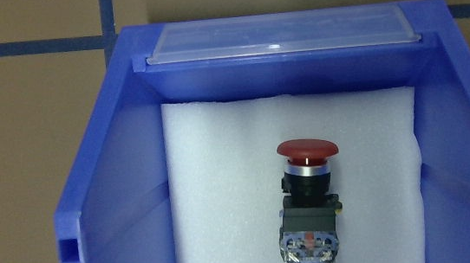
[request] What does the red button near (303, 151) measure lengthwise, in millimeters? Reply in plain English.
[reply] The true length of the red button near (303, 151), not its pixel size, is 36 millimeters.
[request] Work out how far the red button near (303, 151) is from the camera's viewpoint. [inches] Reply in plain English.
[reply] The red button near (303, 151) appears at a camera distance of 9.4 inches.
